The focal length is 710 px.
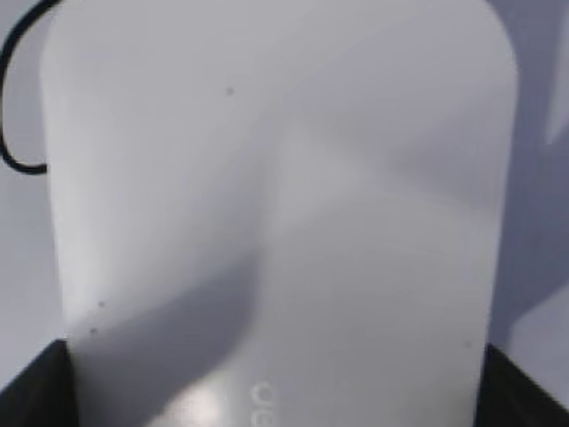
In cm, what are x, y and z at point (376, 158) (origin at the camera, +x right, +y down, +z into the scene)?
(1.2, -0.7, 9.3)

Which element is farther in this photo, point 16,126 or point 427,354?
point 16,126

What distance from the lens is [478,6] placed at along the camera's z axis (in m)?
0.09

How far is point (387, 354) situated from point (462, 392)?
12mm

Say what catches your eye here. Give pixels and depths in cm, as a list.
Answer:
- eraser [272, 277]: 9.9 cm

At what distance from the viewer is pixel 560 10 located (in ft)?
0.37

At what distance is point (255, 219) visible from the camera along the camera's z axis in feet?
0.32

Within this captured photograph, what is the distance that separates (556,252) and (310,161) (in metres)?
0.06

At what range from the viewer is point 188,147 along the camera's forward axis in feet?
0.31

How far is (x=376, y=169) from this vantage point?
94mm

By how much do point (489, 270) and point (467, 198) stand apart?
0.036 ft

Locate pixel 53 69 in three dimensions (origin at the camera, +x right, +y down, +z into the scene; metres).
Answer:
(-0.029, -0.018, 0.091)

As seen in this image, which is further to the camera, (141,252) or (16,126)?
(16,126)

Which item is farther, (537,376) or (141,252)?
(537,376)

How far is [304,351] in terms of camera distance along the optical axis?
0.10 metres

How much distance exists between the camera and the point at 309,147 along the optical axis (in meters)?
0.09

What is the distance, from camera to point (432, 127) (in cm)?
9.2

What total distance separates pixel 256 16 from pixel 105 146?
2.6cm
